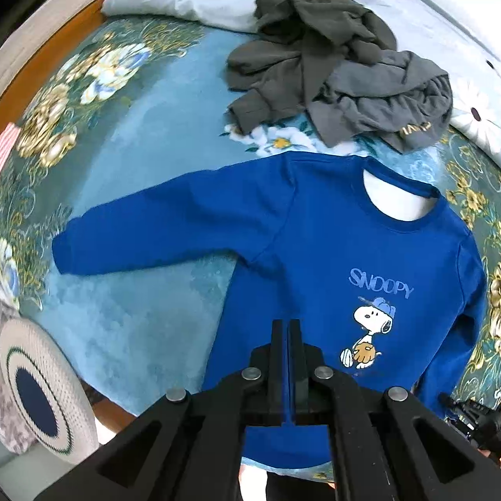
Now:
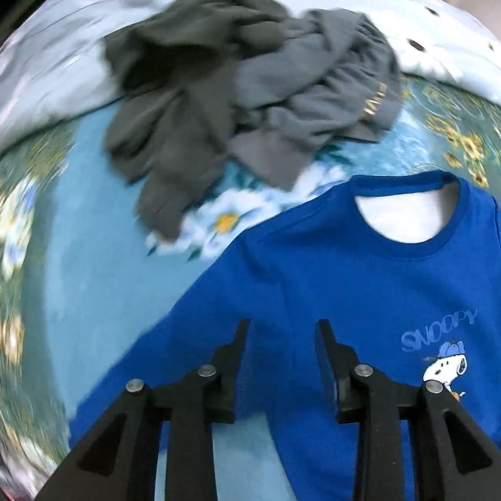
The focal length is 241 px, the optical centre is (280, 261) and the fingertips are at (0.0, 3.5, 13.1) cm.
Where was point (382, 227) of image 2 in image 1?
[373, 196]
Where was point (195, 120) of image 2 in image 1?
[299, 78]
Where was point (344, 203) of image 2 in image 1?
[355, 167]
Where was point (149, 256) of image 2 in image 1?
[220, 136]
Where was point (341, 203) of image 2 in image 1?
[353, 166]
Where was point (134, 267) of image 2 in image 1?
[205, 138]
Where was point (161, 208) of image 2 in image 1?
[248, 113]
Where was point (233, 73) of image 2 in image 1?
[335, 64]
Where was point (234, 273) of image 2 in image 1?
[273, 171]
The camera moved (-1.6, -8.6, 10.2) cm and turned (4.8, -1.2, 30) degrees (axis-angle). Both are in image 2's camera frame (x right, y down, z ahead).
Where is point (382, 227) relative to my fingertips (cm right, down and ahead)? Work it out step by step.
Same point in image 1: (373, 196)
Lens distortion: too large to triangulate
Estimated depth ≈ 22.8 cm
Right of the camera ≈ 10.4 cm
Down from the camera ≈ -3.5 cm
Offset = (right, down, depth) − fingertips = (10.4, -3.5, 22.8) − (0.0, 3.5, 13.1) = (10.4, -7.0, 9.7) cm
If I closed now, would that point be between the fingertips? no
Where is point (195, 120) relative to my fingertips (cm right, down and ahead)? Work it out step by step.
Same point in image 1: (299, 78)
Lens distortion: too large to triangulate
Estimated depth ≈ 20.9 cm
Right of the camera ≈ -9.0 cm
Down from the camera ≈ -14.8 cm
Offset = (right, down, depth) − fingertips = (-9.0, -14.8, 20.9) − (0.0, 3.5, 13.1) = (-9.0, -18.3, 7.8) cm
If I closed now, would that point be between the fingertips? no
